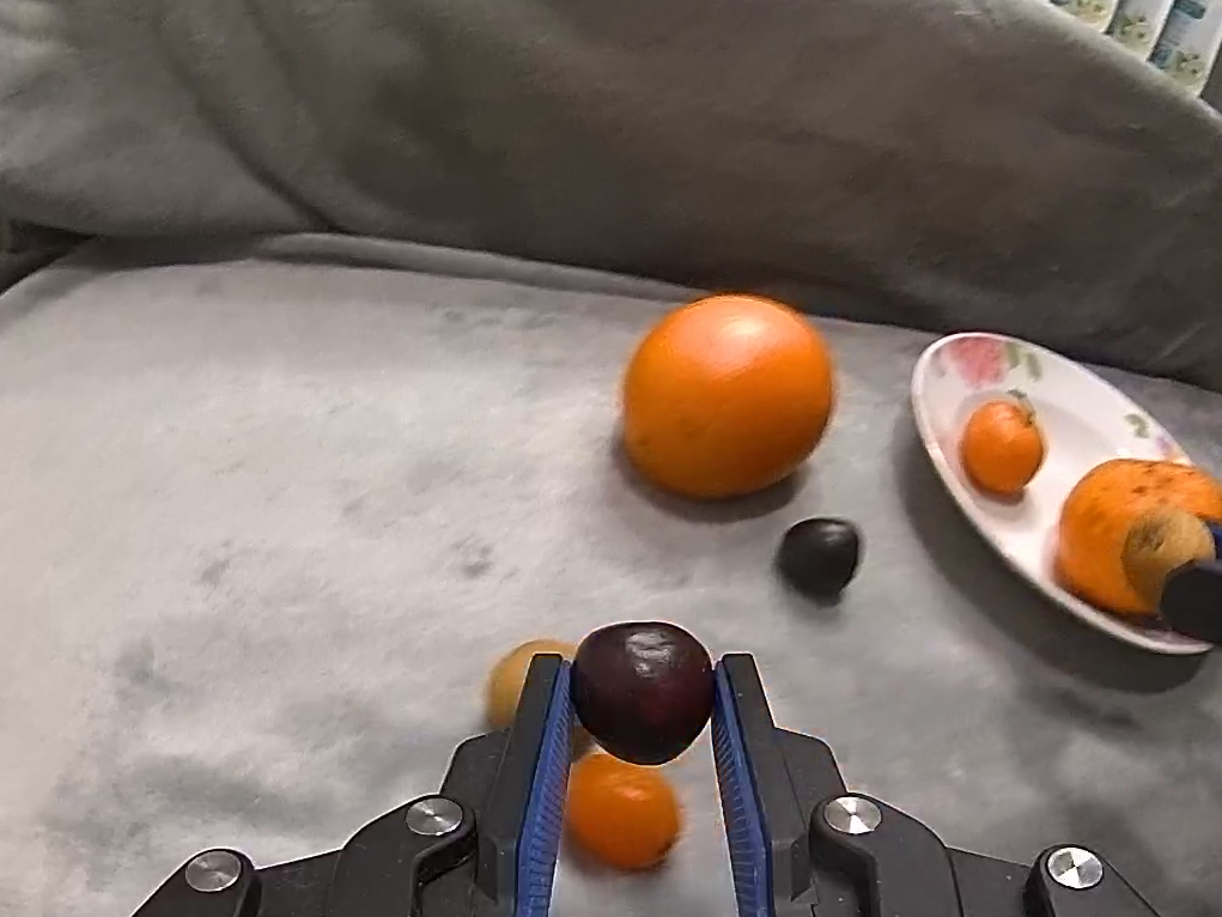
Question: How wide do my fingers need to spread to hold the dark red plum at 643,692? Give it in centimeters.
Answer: 2.3 centimeters

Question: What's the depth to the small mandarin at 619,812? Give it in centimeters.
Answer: 15.0 centimeters

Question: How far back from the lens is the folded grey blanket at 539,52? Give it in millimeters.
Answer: 249 millimeters

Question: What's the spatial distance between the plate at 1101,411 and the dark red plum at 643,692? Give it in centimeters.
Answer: 32.2 centimeters

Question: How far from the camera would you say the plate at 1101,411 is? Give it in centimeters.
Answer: 32.1 centimeters

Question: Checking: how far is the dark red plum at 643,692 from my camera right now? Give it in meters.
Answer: 0.110 meters

